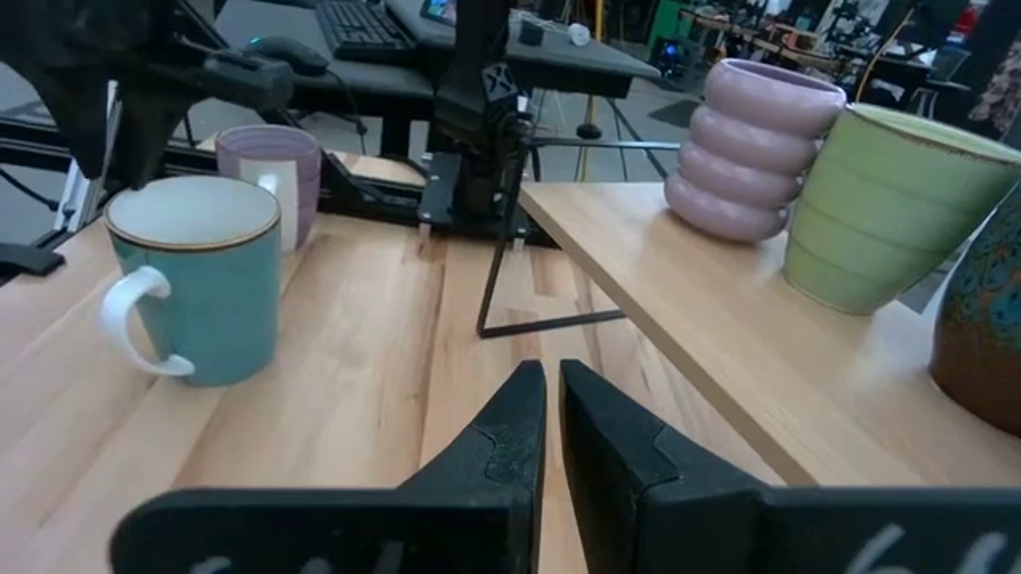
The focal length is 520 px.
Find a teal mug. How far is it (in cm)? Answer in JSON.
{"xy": [193, 225], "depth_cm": 31.8}
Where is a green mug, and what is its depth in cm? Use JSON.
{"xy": [910, 180], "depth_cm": 25.2}
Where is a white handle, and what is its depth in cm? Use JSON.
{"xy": [144, 284], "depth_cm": 28.2}
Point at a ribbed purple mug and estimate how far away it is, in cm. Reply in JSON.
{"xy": [267, 153], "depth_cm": 46.4}
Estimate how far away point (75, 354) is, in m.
0.356
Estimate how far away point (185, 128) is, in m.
0.662
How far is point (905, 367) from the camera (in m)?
0.270
